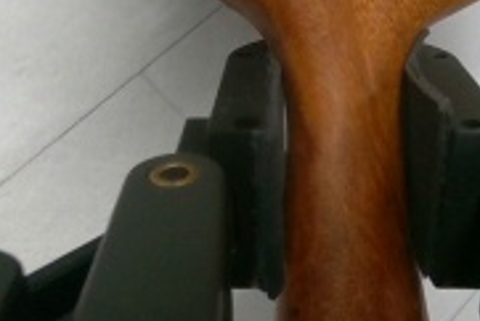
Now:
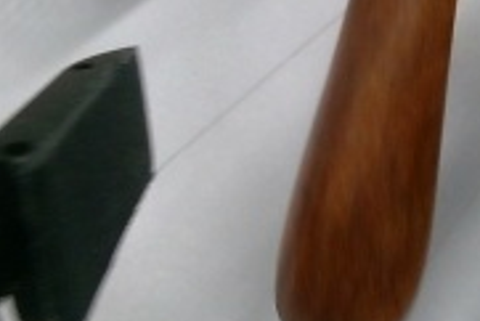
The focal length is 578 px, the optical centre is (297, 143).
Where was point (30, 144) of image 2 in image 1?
on the gripper
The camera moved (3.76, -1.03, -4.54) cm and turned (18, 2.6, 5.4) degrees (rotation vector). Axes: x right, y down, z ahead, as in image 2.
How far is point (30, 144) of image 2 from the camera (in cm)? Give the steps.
Match in image 1: it moves with the camera, so can't triangulate
Estimated depth ~ 7.7 cm
